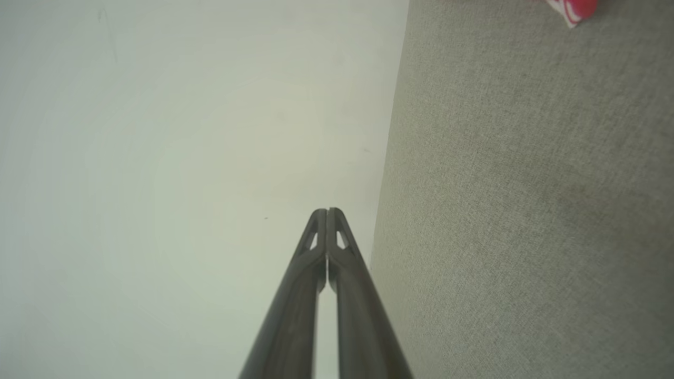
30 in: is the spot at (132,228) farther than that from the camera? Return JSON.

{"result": false}

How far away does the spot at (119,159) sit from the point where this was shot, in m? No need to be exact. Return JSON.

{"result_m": 0.47}

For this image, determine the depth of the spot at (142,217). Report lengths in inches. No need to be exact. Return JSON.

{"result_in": 20}

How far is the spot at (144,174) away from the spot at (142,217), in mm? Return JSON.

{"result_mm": 88}

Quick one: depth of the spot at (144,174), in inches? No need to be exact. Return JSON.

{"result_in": 19}

